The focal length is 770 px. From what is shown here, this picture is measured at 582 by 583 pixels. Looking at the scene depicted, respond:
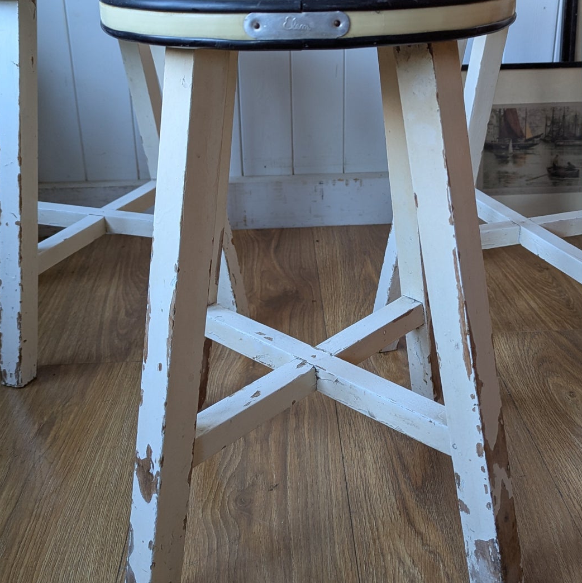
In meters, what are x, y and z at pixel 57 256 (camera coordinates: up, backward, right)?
(0.06, -1.23, -0.37)

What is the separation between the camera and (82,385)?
120 cm

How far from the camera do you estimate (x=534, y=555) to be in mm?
851

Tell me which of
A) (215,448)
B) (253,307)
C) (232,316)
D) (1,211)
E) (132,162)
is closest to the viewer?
(215,448)

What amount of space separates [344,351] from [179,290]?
0.27 m

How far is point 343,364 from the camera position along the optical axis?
2.81 feet

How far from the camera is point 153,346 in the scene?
27.9 inches

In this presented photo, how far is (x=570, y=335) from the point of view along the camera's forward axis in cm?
130

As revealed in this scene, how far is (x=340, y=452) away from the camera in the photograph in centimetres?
103

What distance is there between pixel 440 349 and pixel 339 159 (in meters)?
1.05

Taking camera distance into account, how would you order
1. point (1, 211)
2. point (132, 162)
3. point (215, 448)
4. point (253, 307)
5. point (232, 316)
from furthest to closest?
point (132, 162) → point (253, 307) → point (1, 211) → point (232, 316) → point (215, 448)

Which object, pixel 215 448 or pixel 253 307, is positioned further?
pixel 253 307

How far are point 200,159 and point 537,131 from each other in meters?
1.20

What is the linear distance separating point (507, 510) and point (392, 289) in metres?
0.47

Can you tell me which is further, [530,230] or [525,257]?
[525,257]

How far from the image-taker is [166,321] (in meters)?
0.69

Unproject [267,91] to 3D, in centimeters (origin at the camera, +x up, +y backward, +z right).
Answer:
(43, -165, -5)

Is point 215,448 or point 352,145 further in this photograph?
point 352,145

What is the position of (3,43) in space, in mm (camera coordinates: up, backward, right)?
(351, -1090, -407)

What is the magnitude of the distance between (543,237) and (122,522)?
72cm

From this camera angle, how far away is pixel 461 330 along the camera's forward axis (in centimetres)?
70

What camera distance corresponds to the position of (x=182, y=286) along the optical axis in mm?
686

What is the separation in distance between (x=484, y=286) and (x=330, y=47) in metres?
0.28
